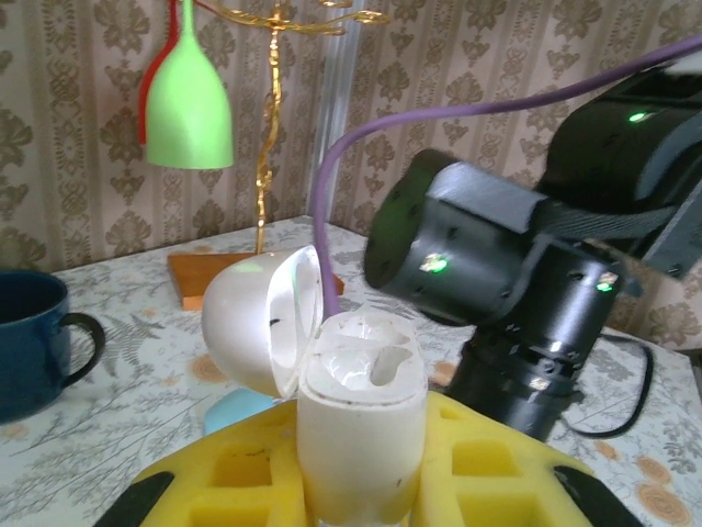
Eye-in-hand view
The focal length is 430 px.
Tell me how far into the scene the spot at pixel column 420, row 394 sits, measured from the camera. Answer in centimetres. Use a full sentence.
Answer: The spot at pixel column 420, row 394 has a depth from the camera of 6.2 centimetres.
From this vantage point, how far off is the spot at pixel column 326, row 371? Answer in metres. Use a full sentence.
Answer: The distance from the camera to the spot at pixel column 326, row 371 is 0.066 metres.
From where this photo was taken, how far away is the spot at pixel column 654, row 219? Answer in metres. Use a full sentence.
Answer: In this image, the depth of the spot at pixel column 654, row 219 is roughly 0.168 metres.
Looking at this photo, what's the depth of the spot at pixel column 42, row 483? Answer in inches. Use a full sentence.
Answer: Looking through the camera, the spot at pixel column 42, row 483 is about 10.7 inches away.
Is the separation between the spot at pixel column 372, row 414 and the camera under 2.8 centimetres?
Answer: no
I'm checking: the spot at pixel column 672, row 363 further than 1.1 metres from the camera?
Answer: no
